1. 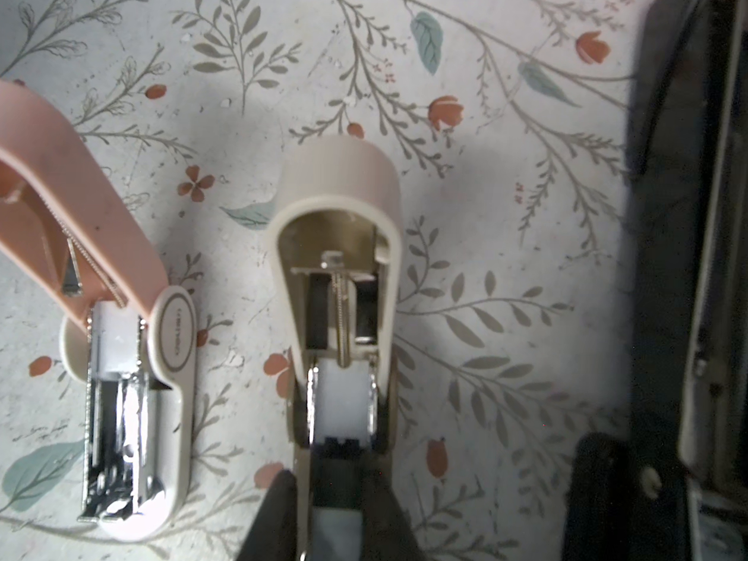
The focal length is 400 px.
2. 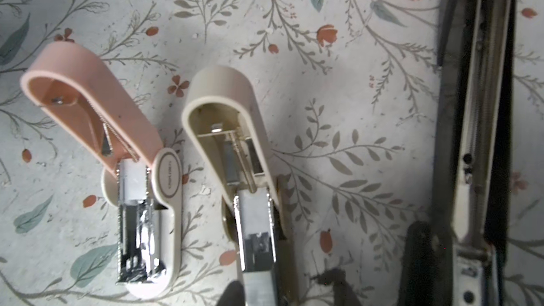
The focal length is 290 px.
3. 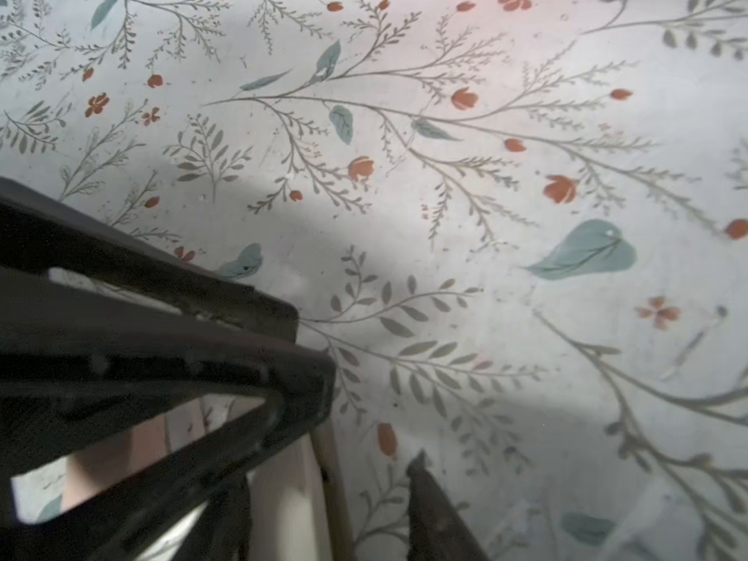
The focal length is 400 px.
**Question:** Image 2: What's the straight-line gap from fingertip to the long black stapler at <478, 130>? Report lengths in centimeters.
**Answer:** 9.9 centimeters.

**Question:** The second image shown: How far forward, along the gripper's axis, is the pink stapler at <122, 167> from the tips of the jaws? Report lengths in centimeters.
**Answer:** 5.6 centimeters.

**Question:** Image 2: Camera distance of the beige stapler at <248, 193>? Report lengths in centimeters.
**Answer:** 12.4 centimeters.

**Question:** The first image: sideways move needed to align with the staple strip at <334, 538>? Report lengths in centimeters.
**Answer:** 0.2 centimeters to the right.

